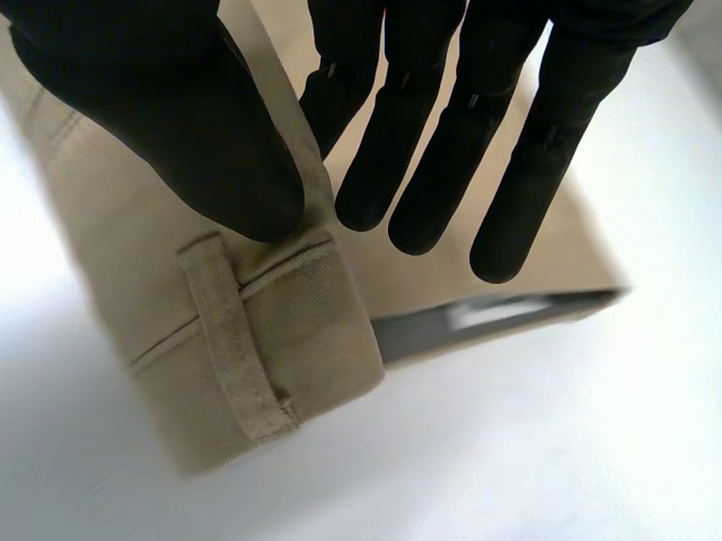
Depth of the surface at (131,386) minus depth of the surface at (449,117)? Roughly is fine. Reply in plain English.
Seen from the camera, the surface at (131,386) lies further off than the surface at (449,117) by about 4 centimeters.

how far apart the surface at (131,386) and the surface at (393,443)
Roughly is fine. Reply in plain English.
The distance of the surface at (131,386) from the surface at (393,443) is about 11 centimeters.

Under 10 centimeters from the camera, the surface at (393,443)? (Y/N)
N

